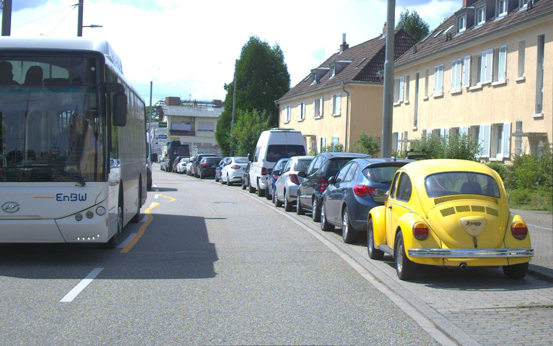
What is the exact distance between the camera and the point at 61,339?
830 centimetres

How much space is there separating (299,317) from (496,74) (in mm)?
31003

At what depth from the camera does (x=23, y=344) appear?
26.3 feet

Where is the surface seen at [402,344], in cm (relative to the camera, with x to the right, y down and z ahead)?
(107, 145, 821)

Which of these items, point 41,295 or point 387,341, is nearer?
point 387,341

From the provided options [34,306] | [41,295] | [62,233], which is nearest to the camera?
[34,306]

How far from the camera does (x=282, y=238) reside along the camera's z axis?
1843 cm

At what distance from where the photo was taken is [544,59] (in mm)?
34339

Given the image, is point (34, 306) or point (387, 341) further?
point (34, 306)

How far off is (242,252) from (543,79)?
71.1 feet

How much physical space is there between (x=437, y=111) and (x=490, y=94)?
7460 millimetres

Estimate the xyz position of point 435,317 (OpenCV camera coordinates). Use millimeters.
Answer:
(1555, 1410, 9516)

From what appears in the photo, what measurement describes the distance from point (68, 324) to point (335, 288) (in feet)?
12.2

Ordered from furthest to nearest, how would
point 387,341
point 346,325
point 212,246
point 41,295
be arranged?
point 212,246
point 41,295
point 346,325
point 387,341

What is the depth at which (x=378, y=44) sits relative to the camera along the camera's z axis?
72.3 meters

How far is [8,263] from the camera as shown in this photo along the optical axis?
1397cm

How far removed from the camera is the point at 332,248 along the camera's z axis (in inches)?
653

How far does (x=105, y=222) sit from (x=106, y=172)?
0.71 metres

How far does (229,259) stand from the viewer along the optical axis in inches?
575

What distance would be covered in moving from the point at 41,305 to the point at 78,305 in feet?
1.24

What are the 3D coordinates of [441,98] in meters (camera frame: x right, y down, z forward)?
(7.91, -3.33, 46.70)

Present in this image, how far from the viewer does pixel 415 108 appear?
51.6 meters
